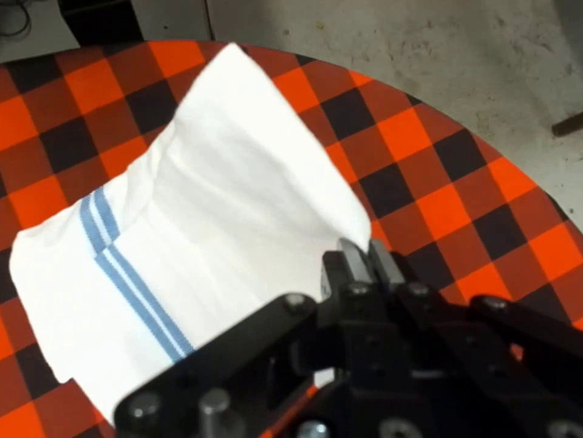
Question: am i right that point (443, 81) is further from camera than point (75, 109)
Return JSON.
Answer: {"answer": true}

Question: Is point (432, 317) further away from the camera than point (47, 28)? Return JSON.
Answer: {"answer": false}

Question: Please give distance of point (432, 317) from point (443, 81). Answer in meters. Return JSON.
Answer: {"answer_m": 1.29}

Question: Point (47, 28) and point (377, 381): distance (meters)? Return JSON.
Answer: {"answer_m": 1.45}

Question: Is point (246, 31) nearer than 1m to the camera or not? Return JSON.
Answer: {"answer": false}

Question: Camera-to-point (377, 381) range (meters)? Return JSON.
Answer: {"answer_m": 0.09}

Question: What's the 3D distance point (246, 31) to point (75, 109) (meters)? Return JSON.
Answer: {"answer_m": 0.97}

